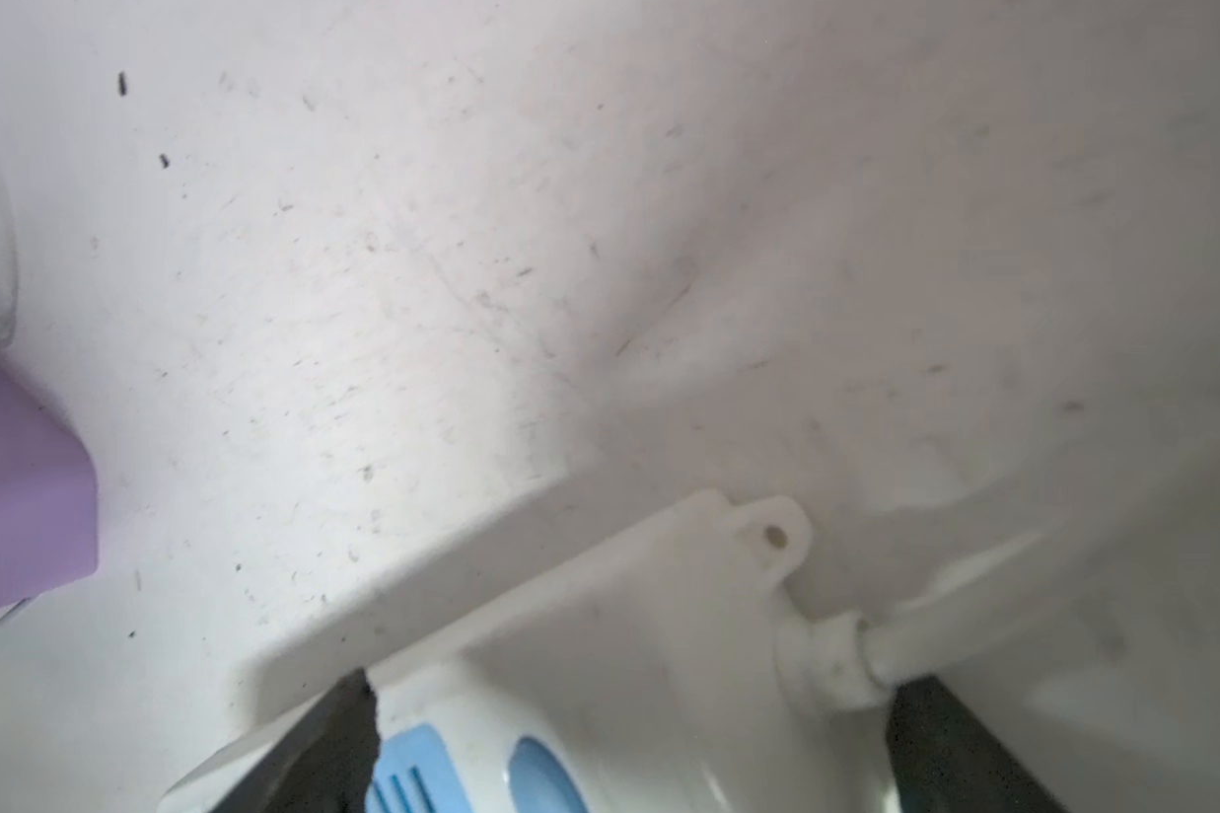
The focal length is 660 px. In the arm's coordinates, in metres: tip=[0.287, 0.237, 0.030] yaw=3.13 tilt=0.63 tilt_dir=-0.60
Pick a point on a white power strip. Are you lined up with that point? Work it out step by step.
White power strip: at (669, 646)
Where the gripper would land if lowered vertically: (640, 708)
Offset right in the picture ~ 0.006 m
Offset up in the picture ~ 0.012 m
Picture right, in the arm's axes = (cos(yaw), sin(yaw)) = (cos(3.13), sin(3.13)) = (-1.000, 0.012)
Picture up, in the arm's axes = (-sin(yaw), cos(yaw)) = (-0.012, -1.000)
Move = offset right * picture right + offset up * picture up = 0.006 * (-1.000, 0.012) + 0.012 * (-0.012, -1.000) = (-0.006, -0.012) m
New position = tip + move = (0.287, 0.237) + (-0.006, -0.012) = (0.281, 0.225) m
Distance to move = sqrt((-0.006)**2 + (-0.012)**2) = 0.013 m
Lined up (within 0.02 m)? 0.013 < 0.02, so yes
